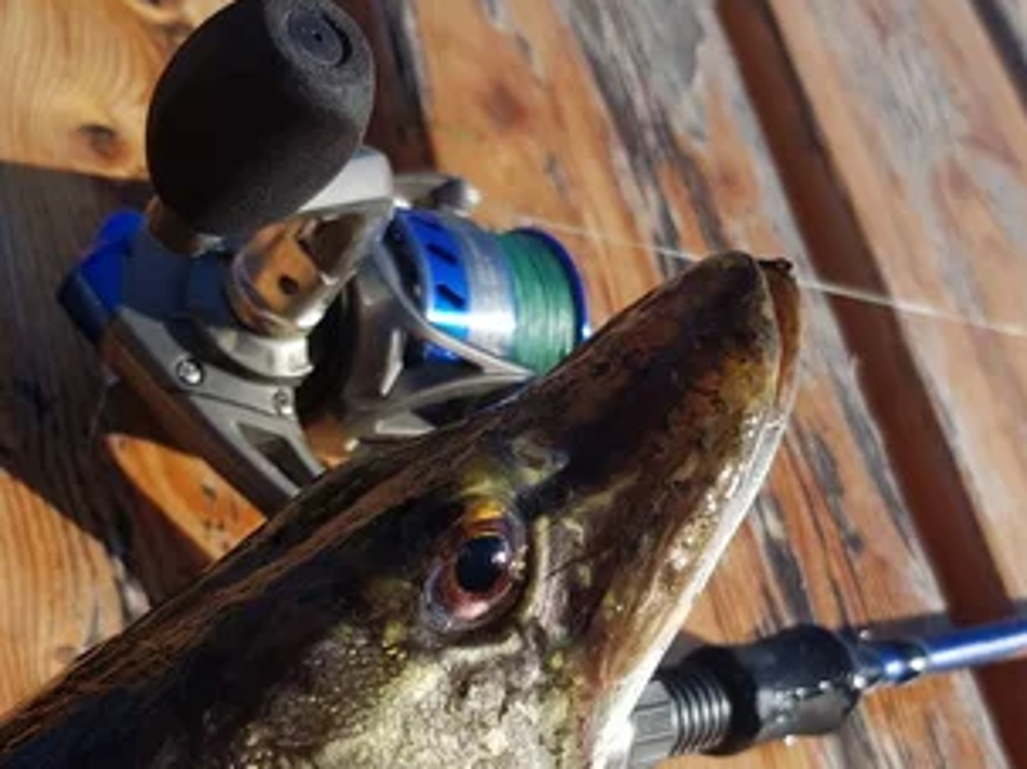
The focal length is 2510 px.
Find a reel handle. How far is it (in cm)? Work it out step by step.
Position in the image: (255, 116)
Edge pixels: (164, 238), (337, 8)
Span in pixels = sqrt((337 - 164)^2 + (238 - 8)^2) = 288 px
Physical span: about 4.1 cm
Depth = focal length * physical span / span in pixels = 2510 * 4.1 / 288 = 35.7 cm
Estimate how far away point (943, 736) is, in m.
0.503
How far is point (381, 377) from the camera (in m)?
0.406
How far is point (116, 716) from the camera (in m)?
0.315
